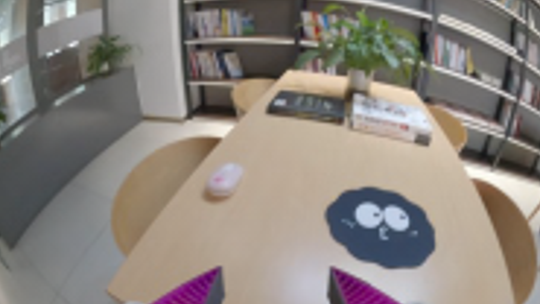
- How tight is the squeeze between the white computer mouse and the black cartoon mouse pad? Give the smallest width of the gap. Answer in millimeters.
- 184 millimetres.
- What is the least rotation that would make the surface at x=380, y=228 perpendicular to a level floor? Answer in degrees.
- 90 degrees.
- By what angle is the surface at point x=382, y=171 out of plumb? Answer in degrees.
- 90 degrees.
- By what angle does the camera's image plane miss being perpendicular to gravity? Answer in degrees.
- 58 degrees.
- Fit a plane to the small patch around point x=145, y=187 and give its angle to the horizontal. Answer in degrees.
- 59 degrees.
